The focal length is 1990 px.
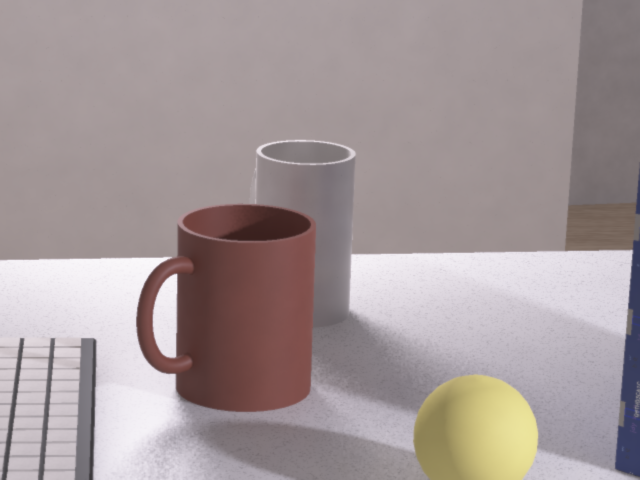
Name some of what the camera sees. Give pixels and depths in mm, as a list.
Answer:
- ball (475, 431): 1036 mm

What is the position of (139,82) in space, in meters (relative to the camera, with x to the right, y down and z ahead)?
(-0.238, -0.207, 2.623)

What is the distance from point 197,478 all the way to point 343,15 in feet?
5.298

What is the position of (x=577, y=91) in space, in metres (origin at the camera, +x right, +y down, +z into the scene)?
(0.518, -0.299, 4.007)

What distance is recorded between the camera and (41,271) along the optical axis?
1.428m

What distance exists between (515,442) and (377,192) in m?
1.688

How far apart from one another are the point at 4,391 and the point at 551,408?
1.072 feet

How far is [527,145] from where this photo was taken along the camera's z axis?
2735 mm

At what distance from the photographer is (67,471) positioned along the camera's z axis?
41.25 inches

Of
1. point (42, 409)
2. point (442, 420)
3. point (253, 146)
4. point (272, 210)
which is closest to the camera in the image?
point (442, 420)

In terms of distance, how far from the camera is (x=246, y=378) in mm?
1176

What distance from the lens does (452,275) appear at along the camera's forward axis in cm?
145.1

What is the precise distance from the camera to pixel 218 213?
48.21 inches

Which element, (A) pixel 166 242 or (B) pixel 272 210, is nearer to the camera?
(B) pixel 272 210

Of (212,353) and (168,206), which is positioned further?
(168,206)

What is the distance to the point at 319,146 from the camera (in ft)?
4.453

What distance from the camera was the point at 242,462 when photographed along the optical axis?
3.641 feet

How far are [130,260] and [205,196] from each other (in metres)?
1.225
